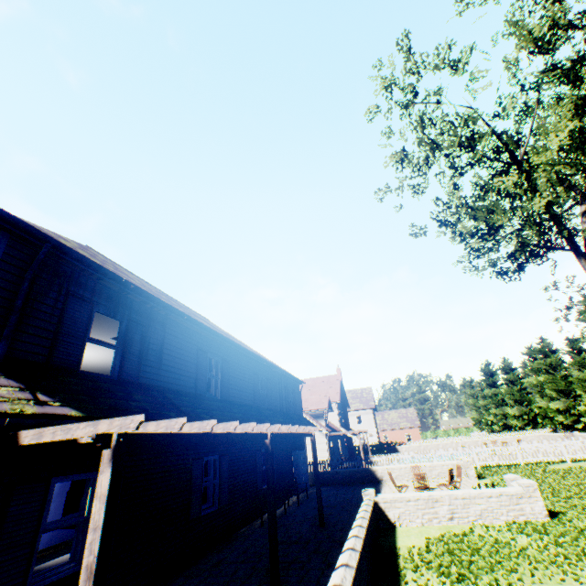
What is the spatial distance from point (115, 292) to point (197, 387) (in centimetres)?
434

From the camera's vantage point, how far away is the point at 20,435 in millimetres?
3760

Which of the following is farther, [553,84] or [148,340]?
[553,84]

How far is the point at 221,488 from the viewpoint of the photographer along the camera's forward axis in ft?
33.7

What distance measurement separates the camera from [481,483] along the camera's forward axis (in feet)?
49.9

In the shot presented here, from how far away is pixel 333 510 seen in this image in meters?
12.5

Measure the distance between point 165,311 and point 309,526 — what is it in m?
9.12

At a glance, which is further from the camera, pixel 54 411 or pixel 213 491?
pixel 213 491

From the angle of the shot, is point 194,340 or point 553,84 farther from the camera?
point 553,84

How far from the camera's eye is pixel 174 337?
9617 mm

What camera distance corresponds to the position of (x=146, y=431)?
4141mm

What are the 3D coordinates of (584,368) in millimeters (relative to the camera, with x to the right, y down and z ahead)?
(31555, 8173, 31703)

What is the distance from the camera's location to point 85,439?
438cm

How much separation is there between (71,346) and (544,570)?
1108cm

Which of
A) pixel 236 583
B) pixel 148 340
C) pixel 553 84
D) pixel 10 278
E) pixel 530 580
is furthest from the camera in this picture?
pixel 553 84

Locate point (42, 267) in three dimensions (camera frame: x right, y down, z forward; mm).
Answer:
(-5165, -519, 6043)

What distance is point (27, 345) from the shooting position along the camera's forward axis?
5.47 meters

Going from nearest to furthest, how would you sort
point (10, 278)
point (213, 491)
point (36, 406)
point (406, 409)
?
1. point (36, 406)
2. point (10, 278)
3. point (213, 491)
4. point (406, 409)

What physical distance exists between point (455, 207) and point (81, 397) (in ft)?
54.0

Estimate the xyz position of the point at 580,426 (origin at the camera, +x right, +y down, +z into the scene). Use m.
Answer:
(32.21, 14.95, 32.88)

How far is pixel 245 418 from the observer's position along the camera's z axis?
11.1 meters

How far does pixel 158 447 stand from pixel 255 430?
3.11 metres

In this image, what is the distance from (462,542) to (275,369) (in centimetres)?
1165
